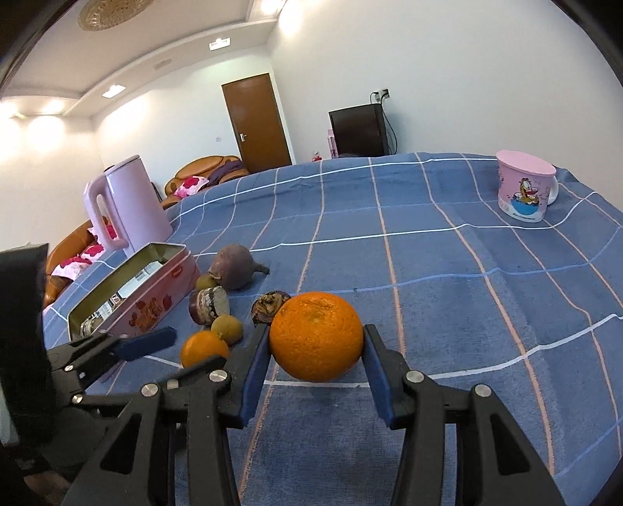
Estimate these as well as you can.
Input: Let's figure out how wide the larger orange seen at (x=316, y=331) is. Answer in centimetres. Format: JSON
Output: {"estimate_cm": 4.2}
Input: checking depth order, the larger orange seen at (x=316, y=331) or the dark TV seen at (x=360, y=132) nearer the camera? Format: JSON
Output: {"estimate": "larger orange"}
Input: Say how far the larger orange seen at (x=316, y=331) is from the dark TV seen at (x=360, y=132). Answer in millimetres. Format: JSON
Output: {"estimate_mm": 1825}
